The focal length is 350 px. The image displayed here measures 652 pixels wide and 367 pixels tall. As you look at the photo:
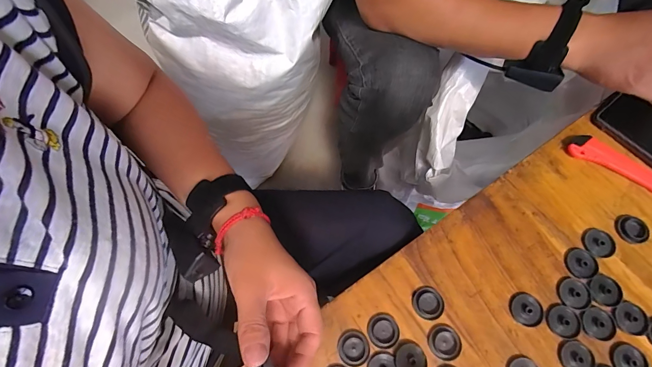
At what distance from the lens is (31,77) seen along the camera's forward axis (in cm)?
19.6

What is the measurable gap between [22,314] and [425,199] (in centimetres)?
77.5

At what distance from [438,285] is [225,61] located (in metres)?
0.491

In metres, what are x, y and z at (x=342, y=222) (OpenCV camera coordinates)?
(0.021, 0.052, 0.462)

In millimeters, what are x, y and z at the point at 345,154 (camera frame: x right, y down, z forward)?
(38, -56, 669)

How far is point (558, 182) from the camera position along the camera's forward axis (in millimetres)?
434

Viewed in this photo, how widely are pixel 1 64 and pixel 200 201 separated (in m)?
0.163

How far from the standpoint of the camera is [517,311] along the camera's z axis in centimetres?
37.7

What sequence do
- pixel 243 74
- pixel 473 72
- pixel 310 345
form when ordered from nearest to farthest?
1. pixel 310 345
2. pixel 473 72
3. pixel 243 74

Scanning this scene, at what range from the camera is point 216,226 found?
32.0cm

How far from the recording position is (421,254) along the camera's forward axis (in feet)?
1.319

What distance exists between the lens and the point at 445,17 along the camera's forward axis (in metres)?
0.427

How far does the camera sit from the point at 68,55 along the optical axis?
230mm

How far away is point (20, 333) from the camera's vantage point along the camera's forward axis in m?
0.193

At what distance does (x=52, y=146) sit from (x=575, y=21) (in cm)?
51.6

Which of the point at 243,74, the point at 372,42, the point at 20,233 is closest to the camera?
the point at 20,233

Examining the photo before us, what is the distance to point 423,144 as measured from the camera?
2.020 ft

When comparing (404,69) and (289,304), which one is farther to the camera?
(404,69)

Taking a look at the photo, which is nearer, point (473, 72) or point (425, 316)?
point (425, 316)

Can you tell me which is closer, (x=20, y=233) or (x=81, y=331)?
(x=20, y=233)

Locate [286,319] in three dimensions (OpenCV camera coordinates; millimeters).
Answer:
(-34, 116, 295)

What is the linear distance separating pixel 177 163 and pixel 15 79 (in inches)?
5.65

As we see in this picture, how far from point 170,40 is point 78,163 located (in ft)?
1.426
